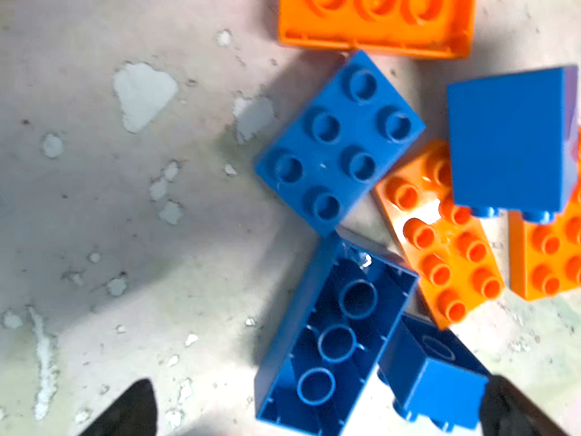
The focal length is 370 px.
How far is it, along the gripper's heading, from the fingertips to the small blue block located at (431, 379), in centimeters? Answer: 2.1 cm.
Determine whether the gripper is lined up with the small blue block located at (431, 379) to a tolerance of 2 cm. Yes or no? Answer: No.
